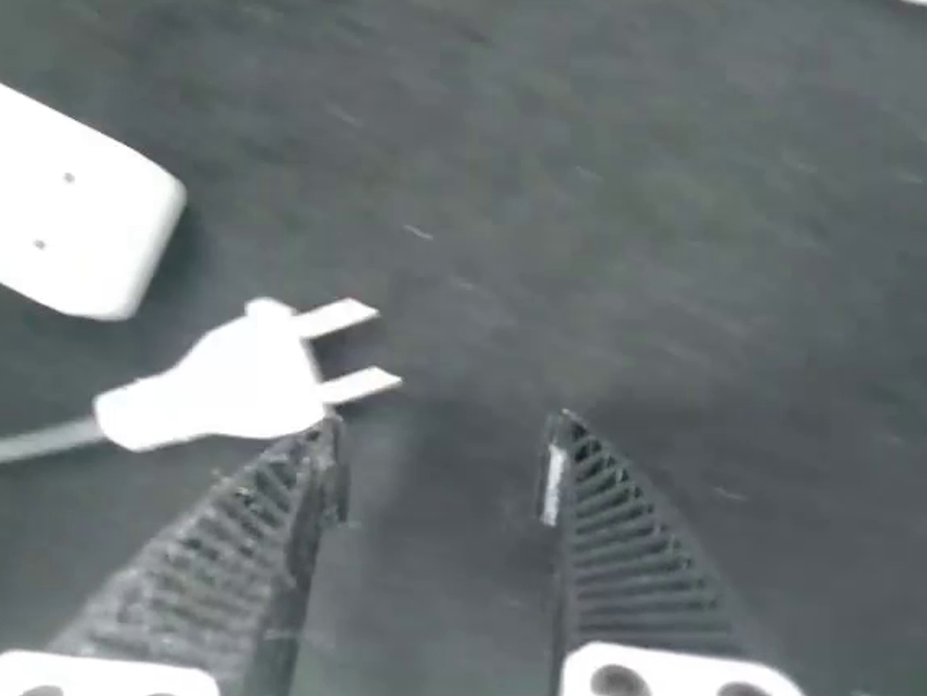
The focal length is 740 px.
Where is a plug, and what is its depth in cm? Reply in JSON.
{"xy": [243, 385], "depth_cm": 13.7}
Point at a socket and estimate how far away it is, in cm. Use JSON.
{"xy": [31, 209], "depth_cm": 12.7}
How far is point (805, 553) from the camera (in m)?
0.141
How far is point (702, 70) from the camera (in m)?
0.139
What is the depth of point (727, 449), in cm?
14.1
